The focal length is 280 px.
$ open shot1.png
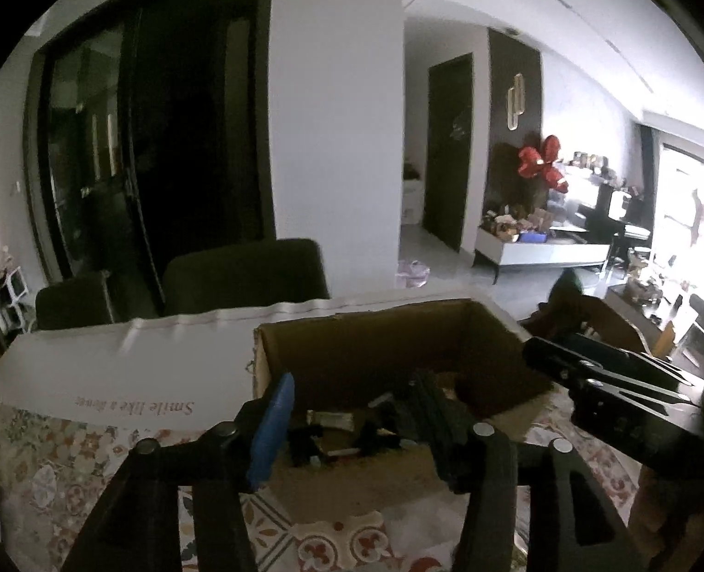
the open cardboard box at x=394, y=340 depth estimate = 11.4 inches.
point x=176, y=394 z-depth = 13.6 inches.
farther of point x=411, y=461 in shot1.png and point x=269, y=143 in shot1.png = Point x=269, y=143 in shot1.png.
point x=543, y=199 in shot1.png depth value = 84.1 inches.
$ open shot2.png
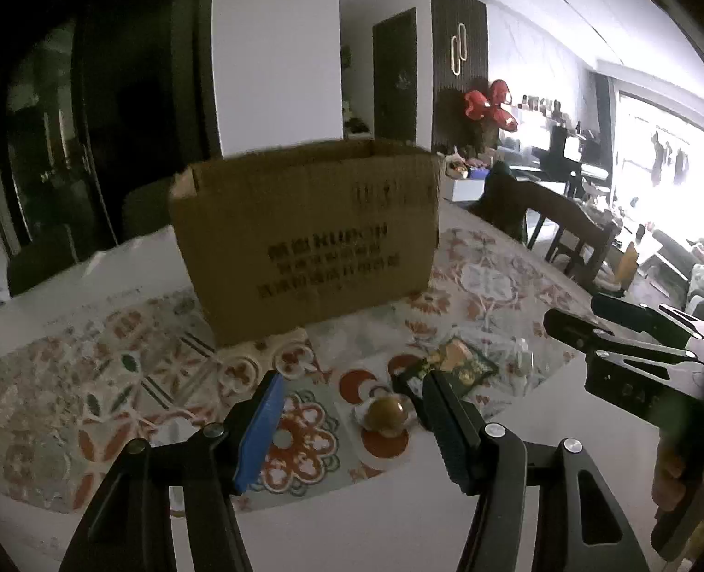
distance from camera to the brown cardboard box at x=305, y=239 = 8.5 inches.
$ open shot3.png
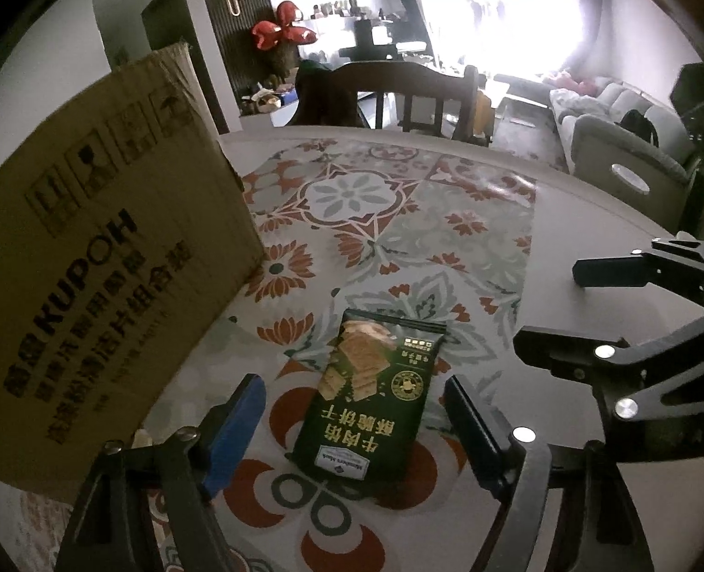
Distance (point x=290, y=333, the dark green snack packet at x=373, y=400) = 2.5 inches.
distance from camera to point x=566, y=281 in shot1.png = 20.6 inches.
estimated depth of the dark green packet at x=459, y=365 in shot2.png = 8.3 inches.
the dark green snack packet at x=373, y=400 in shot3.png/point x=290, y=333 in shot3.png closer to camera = The dark green snack packet at x=373, y=400 in shot3.png.
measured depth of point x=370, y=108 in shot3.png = 100.4 inches.
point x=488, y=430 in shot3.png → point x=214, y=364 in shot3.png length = 5.5 inches.
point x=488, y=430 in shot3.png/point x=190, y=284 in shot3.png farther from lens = Point x=190, y=284 in shot3.png.
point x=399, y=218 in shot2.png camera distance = 9.4 inches.
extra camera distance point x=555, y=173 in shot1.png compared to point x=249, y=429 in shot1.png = 70.5 inches.
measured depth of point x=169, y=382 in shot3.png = 5.4 inches.
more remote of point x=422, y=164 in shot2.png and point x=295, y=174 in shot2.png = Point x=422, y=164 in shot2.png.
